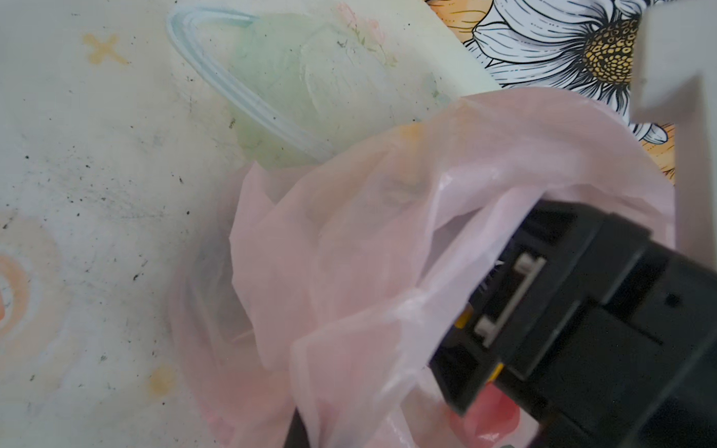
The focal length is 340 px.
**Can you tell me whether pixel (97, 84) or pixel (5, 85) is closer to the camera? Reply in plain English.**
In the comparison between pixel (97, 84) and pixel (5, 85), the closer to the camera is pixel (5, 85).

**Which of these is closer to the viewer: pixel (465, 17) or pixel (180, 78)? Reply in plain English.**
For pixel (465, 17) versus pixel (180, 78), closer to the camera is pixel (180, 78).

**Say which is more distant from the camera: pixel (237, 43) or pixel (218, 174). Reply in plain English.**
Comparing pixel (218, 174) and pixel (237, 43), the more distant object is pixel (237, 43).

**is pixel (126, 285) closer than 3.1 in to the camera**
No.

